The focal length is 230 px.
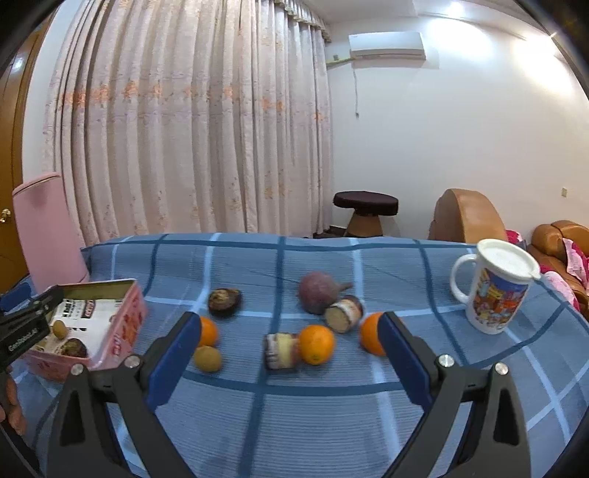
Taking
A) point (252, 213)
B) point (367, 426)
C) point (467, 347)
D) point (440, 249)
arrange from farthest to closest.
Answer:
point (252, 213) > point (440, 249) > point (467, 347) > point (367, 426)

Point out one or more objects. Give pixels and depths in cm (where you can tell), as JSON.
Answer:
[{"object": "tin", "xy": [123, 327], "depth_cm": 18.7}, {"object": "mangosteen", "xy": [225, 302], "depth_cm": 25.4}, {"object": "lidded printed mug", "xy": [495, 287]}, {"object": "small brown fruit", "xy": [208, 359], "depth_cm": 17.7}, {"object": "purple fruit", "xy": [318, 296], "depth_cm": 24.0}]

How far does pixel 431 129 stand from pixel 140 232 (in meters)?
2.537

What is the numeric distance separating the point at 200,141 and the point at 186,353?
1296 mm

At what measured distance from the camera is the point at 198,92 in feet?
3.197

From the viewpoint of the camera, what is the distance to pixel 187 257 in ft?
1.043

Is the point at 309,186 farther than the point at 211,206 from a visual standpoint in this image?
Yes

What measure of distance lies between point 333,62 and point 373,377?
2.805 m

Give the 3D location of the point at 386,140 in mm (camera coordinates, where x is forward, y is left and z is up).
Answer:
(1984, -1035, 1167)

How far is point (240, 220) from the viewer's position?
4.638 ft

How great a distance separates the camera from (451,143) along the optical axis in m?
1.605

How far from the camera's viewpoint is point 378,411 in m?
0.136

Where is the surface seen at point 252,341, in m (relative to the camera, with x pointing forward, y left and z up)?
(0.223, 0.037, -0.094)

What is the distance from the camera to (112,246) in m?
0.337

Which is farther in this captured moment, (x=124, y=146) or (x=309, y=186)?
(x=309, y=186)

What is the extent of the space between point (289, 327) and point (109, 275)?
35.0 cm

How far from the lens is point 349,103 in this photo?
2.005m

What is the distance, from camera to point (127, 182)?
81.5 cm
